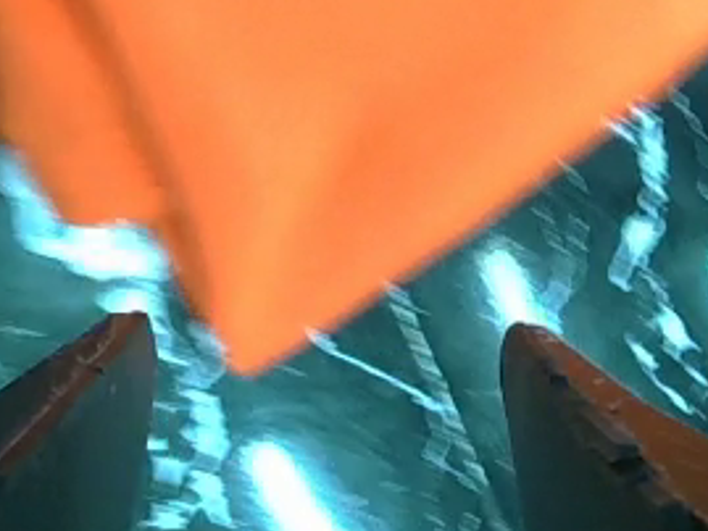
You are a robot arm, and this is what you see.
**Question:** Find the distance between pixel (x=501, y=224) and the camera. Give it in metres.
**Answer:** 0.263 m.

**Question:** I want to know how far pixel (x=148, y=361) is from the camera. Give it in metres.
**Answer:** 0.151 m.

**Question:** Looking at this photo, would you say pixel (x=209, y=159) is nearer to the camera than pixel (x=480, y=164)? Yes or no?
**Answer:** Yes.

**Question:** Is pixel (x=269, y=251) more distant from the camera than 0.4 m? Yes or no?
**Answer:** No.

**Question:** In the actual world, pixel (x=619, y=503) is how far from pixel (x=148, y=361), in metres?
**Answer:** 0.078 m.

**Question:** So how far away from us is pixel (x=619, y=503) in this picture, in metres?
**Answer:** 0.096 m.

